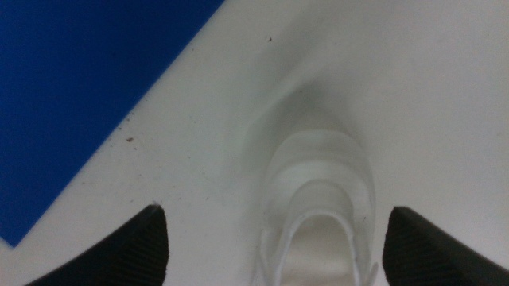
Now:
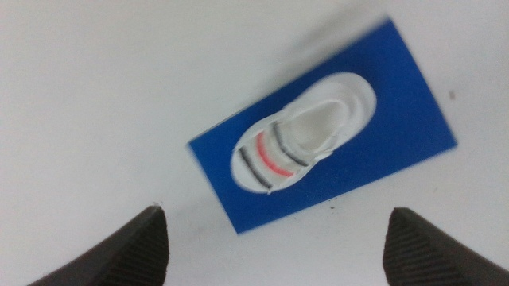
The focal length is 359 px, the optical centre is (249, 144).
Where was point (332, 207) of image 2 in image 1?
[119, 151]
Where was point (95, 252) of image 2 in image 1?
on the gripper
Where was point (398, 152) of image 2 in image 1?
[179, 18]
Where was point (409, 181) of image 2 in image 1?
[216, 64]
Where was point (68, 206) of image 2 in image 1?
out of view
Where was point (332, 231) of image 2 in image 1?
[133, 192]
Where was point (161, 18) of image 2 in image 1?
out of view
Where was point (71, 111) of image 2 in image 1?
out of view
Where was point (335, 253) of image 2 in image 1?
hidden
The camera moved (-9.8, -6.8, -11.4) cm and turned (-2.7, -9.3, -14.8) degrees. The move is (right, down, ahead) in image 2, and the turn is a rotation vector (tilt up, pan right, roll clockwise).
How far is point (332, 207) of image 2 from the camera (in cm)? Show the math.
In image 1: (119, 151)
Lens distortion: small
Without the rotation = (119, 151) rotated by (2.7, 9.3, 14.8) degrees = (185, 110)
Parallax in x = 185 - 332 = -147 px
Pixels from centre = 185 - 249 = -64 px
Depth = (focal length · move right - pixels from centre · move ahead) / parallax = (359 · (-9.8) - (-64) · (-11.4)) / (-147) = (-3518.2 - 729.6) / (-147) = -4247.8 / (-147) = 28.9 cm
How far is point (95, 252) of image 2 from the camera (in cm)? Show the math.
In image 1: it moves with the camera, so can't triangulate
Estimated depth ≈ 8.8 cm
